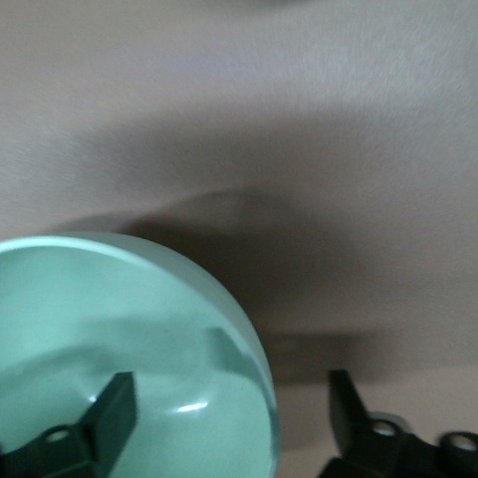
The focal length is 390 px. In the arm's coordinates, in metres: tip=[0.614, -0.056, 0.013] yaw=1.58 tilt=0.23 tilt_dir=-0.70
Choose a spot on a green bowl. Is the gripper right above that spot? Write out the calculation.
Green bowl: at (77, 328)
Going straight down, the gripper lands at: (238, 362)
Gap right in the image ≈ -0.079 m
Gap up in the image ≈ 0.012 m
Image right, in the arm's axes = (cos(yaw), sin(yaw)) = (cos(1.58), sin(1.58)) = (-0.009, 1.000)
Image up, in the arm's axes = (-sin(yaw), cos(yaw)) = (-1.000, -0.009)
Move = gap right × image right + gap up × image up = -0.079 × (-0.009, 1.000) + 0.012 × (-1.000, -0.009) = (-0.011, -0.079) m
Goal = tip + move = (0.614, -0.056) + (-0.011, -0.079) = (0.603, -0.135) m
Length of the move = √((-0.011)² + (-0.079)²) = 0.080 m
Lined up (within 0.02 m)? 0.080 ≥ 0.02, so no
